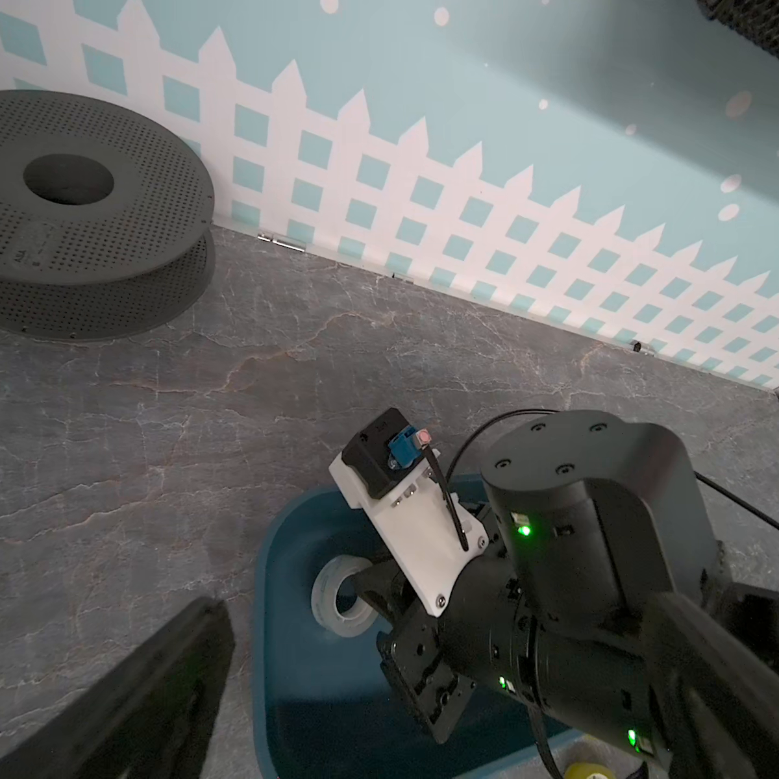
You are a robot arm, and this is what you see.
The side-to-side move that centers the gripper on the tape roll located at (349, 623) is 56 mm left.
Depth-wise, along the approach, the tape roll located at (349, 623) lies in front of the fingers by 134 mm.
